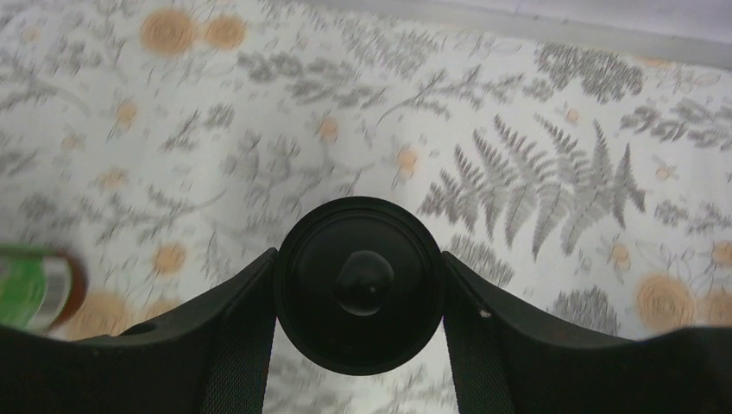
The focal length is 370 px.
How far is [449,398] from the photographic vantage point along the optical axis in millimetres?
223

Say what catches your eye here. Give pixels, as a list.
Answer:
- squat black-capped bottle [358, 319]

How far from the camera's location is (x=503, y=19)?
0.280m

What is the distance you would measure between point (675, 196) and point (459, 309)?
237mm

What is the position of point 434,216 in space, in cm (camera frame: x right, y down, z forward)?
(4.4, 0.3, 24.5)

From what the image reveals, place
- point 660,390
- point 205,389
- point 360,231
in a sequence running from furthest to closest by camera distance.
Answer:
point 360,231 > point 205,389 > point 660,390

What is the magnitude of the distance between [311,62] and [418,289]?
0.652 ft

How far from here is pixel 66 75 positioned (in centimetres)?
25.5

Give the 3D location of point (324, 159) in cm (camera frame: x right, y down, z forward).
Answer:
(-2.9, -3.4, 25.0)

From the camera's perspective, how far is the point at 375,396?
0.222 metres

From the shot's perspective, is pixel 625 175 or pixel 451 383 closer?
pixel 451 383

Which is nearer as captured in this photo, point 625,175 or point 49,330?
point 49,330

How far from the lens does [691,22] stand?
27.9cm

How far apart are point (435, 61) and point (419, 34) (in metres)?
0.025

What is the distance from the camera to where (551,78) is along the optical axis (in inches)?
10.56

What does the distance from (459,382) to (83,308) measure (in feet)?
0.763

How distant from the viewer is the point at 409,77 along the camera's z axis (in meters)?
0.264

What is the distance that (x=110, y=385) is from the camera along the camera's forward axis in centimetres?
5.1
